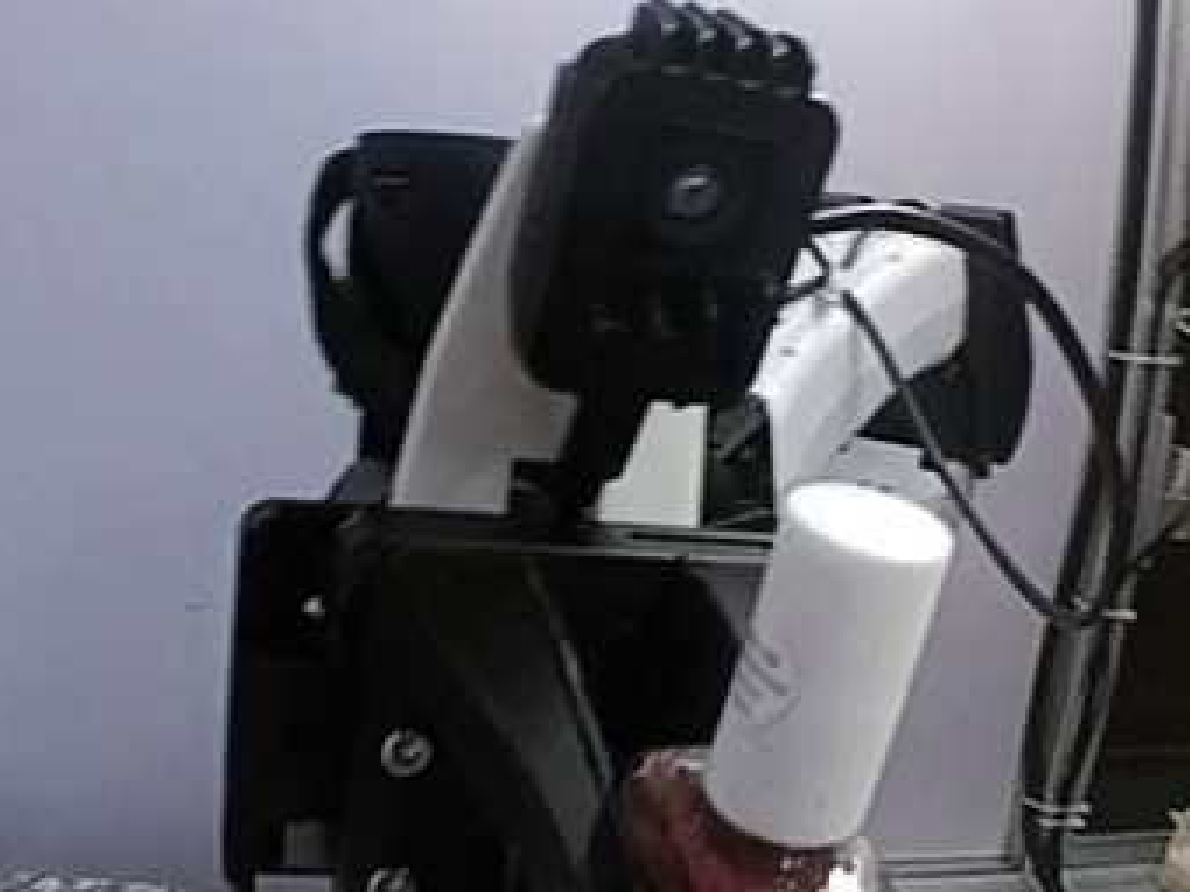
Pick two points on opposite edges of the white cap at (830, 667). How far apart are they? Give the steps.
True size: about 1.5 cm
Edge pixels: (751, 643), (908, 692)
Apparent size = sqrt((908 - 751)^2 + (692 - 643)^2) = 164 px
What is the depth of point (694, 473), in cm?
19.9
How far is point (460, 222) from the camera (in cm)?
23.7
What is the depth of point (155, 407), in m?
0.68
